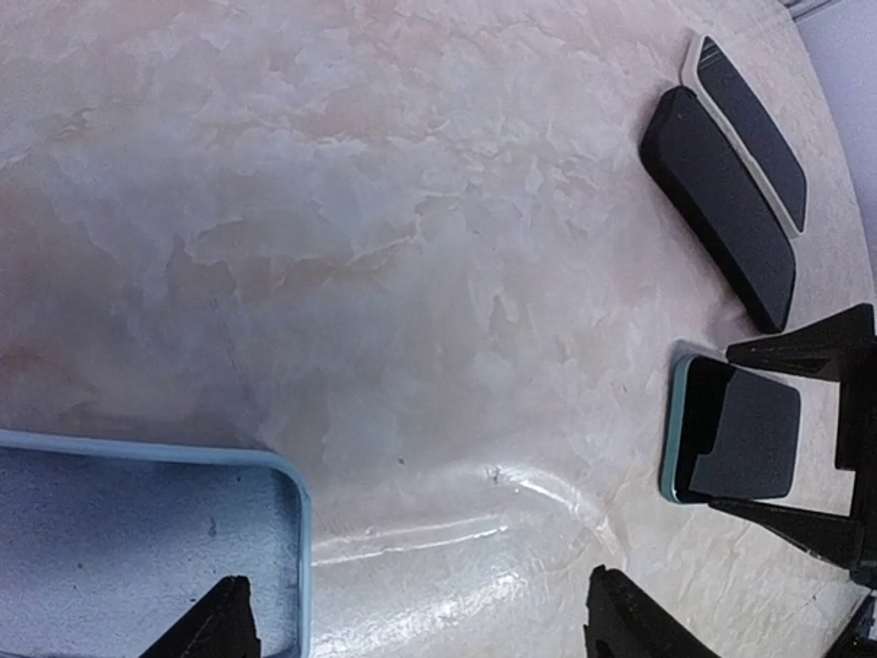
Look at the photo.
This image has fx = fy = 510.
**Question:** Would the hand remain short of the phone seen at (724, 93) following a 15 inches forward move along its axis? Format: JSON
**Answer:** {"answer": false}

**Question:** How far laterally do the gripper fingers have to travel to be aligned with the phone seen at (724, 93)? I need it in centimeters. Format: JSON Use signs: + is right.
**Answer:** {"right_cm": 19.8}

